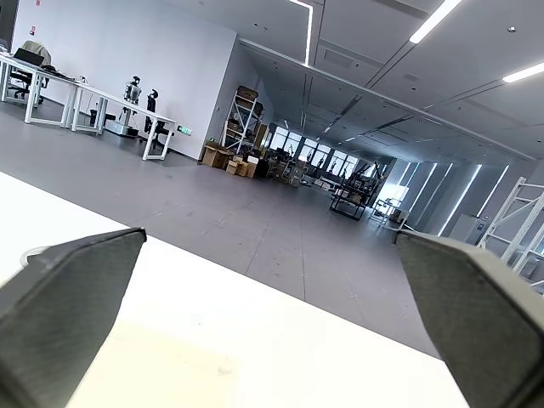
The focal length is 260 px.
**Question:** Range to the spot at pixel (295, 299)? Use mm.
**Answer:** Around 400 millimeters

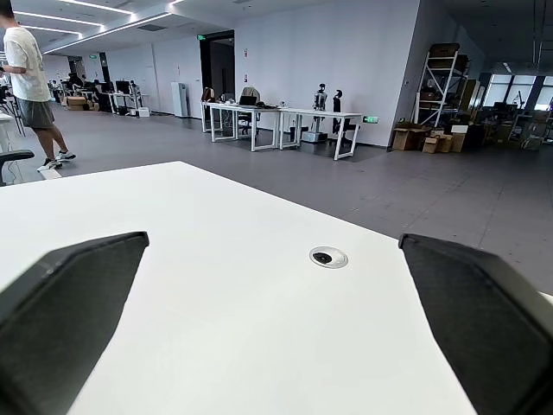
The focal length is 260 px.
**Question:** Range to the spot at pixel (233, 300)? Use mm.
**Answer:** Around 317 millimeters

